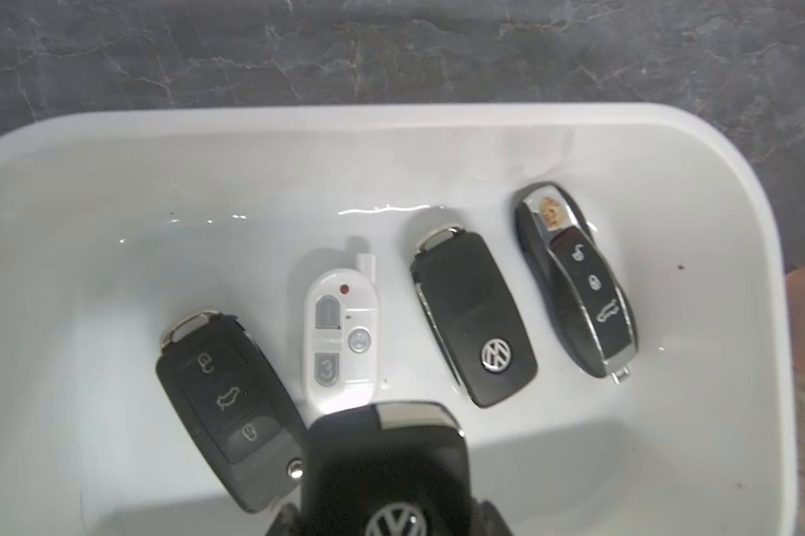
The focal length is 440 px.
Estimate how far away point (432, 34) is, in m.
0.186
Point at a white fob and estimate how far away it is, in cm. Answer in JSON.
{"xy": [343, 299], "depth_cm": 16.2}
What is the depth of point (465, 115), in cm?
11.9
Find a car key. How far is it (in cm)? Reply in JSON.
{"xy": [230, 399], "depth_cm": 14.9}
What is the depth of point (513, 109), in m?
0.122
